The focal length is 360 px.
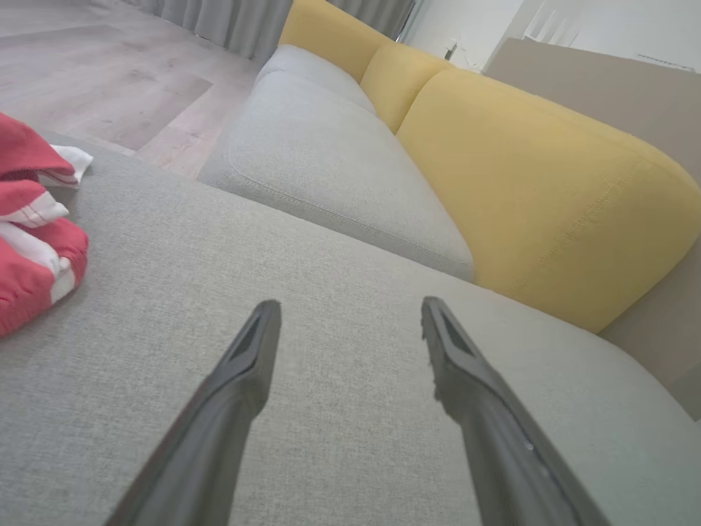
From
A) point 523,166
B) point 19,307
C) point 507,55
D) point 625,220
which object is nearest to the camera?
point 19,307

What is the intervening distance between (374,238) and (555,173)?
391 mm

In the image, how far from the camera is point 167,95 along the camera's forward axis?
5.503 feet

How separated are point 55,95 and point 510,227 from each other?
1495mm

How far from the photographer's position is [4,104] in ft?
3.313

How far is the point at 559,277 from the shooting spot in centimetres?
69.5

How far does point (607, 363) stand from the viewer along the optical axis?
533 mm

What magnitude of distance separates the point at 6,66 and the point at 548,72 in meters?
1.919

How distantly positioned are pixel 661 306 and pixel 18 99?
71.50 inches

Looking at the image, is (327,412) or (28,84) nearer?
(327,412)

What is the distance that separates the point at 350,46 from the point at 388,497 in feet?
9.435

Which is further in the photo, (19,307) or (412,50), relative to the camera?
(412,50)

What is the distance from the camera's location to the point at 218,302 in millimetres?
268

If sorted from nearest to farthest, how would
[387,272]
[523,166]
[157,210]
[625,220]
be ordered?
[157,210], [387,272], [625,220], [523,166]

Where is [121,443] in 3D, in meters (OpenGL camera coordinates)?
(-0.115, -0.091, -0.171)

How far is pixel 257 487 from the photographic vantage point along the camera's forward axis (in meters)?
0.182

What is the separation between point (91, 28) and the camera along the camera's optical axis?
77.17 inches

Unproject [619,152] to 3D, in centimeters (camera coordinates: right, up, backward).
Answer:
(48.4, 19.9, -63.9)

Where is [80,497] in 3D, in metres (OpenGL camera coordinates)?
(-0.121, -0.105, -0.148)

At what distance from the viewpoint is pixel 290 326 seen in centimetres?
27.9

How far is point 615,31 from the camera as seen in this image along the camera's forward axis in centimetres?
143.1

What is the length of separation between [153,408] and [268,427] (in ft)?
0.212
